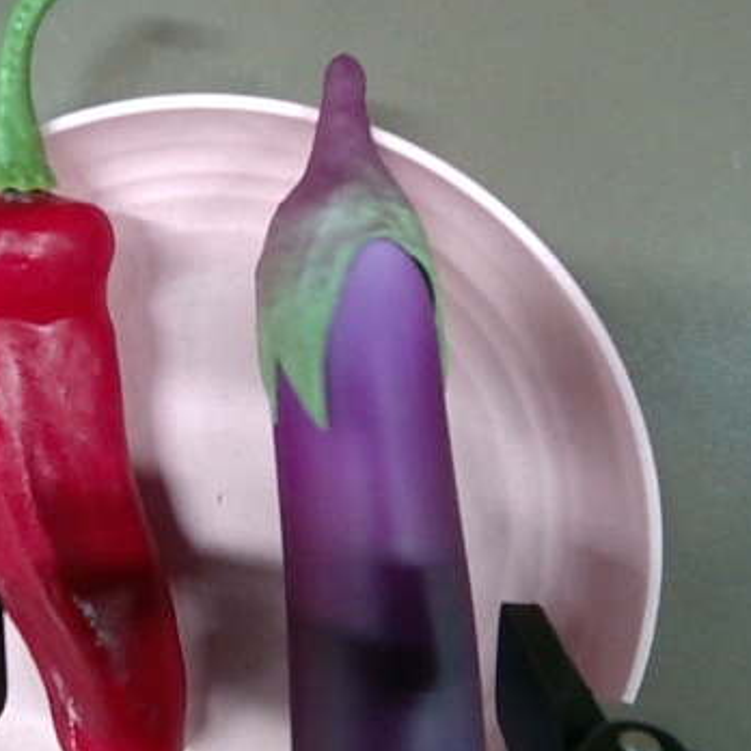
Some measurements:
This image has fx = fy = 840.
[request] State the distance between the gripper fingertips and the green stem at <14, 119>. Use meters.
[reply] About 0.115 m from the green stem at <14, 119>.
